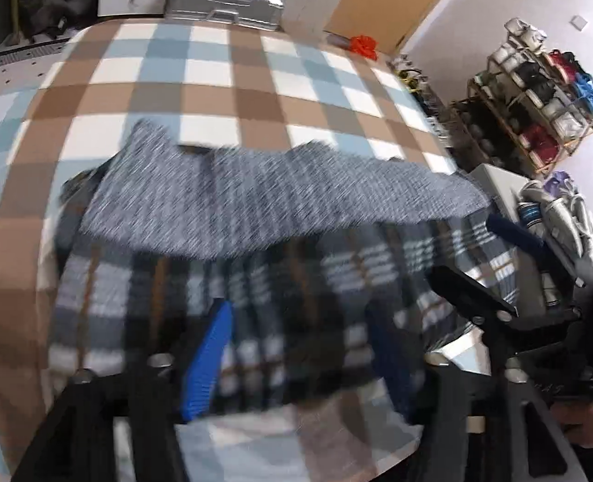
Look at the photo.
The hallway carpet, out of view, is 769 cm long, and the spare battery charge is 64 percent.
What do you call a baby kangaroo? A joey
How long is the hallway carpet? The hallway carpet is 769 cm long.
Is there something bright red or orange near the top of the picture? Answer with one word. Yes
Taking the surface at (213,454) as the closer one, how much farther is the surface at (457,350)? 11.6 cm.
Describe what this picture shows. A folded dark plaid and grey cloth lies on a checked brown, blue and white cover, with black gripper parts in front and a rack of shoes in the background.
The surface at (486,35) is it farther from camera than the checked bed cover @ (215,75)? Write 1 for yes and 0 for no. 1
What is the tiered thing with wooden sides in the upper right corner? It is a rack holding several pairs of shoes.
